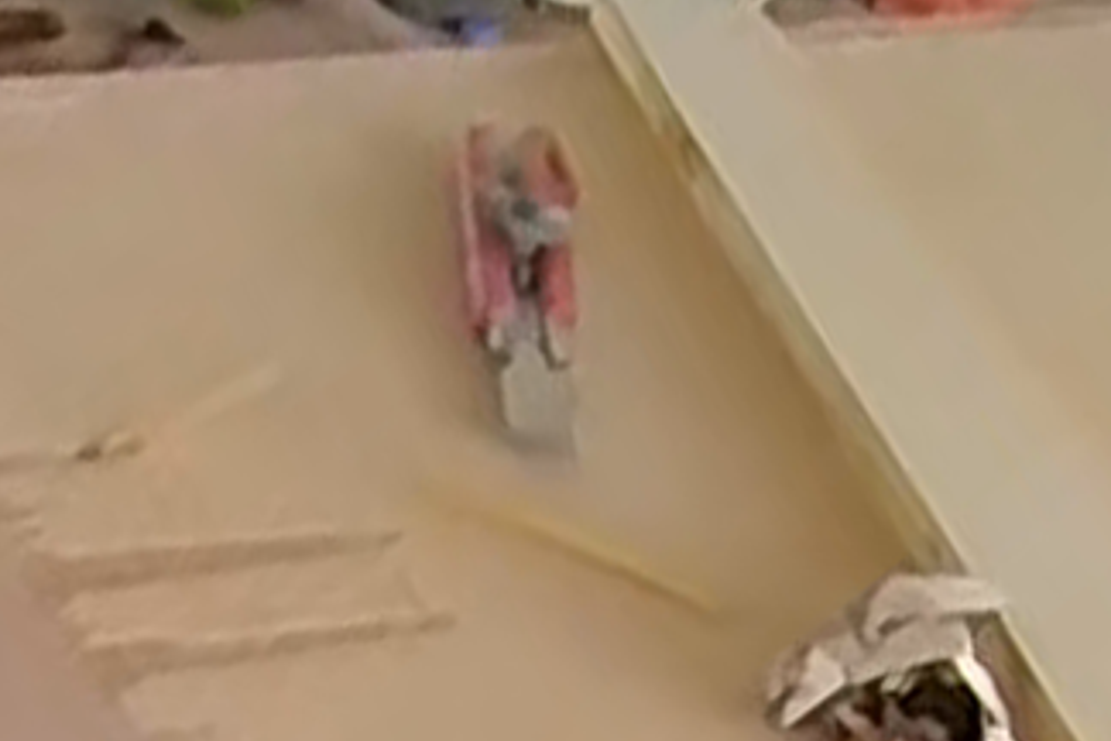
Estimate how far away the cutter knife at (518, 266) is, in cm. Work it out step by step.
Edges: (522, 125), (518, 443)
Actual size across the line of sight ≈ 7.8 cm
Apparent size = √((522 - 518)² + (443 - 125)²) = 318 px
Focal length ≈ 2680 px
Depth = focal length × actual size / apparent size = 2680 × 7.8 / 318 = 65.7 cm
